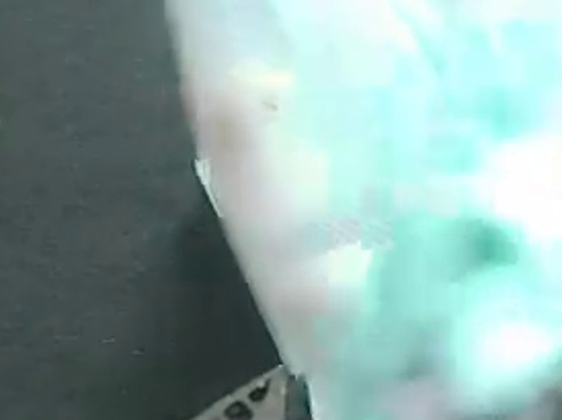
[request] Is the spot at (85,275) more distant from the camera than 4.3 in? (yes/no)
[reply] Yes.
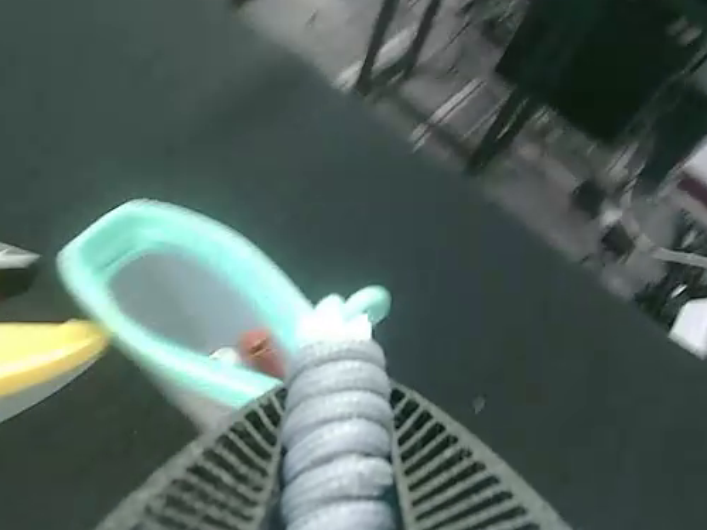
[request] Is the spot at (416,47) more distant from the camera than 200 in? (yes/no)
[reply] No.
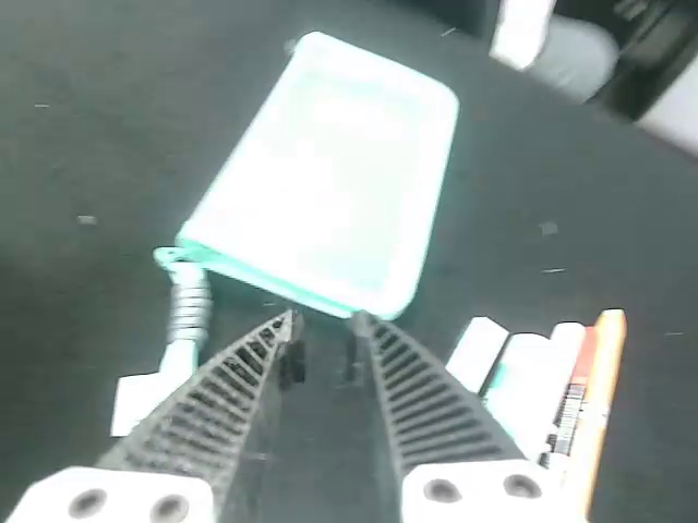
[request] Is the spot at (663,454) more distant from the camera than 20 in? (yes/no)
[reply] No.
